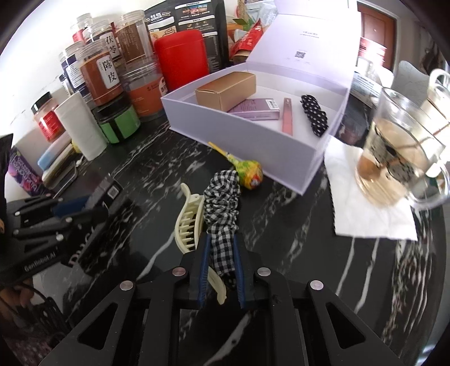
Counting sideways only, which of the red canister at (184,58) or the pink tube at (287,118) sits farther from the left side of the frame?
[1] the red canister
[2] the pink tube
-> [2] the pink tube
If this photo were printed on clear film and viewed from the back, would the cream hair clip at (188,222) be on the right or left of the pink tube at (287,118)?
[1] left
[2] right
-> [2] right
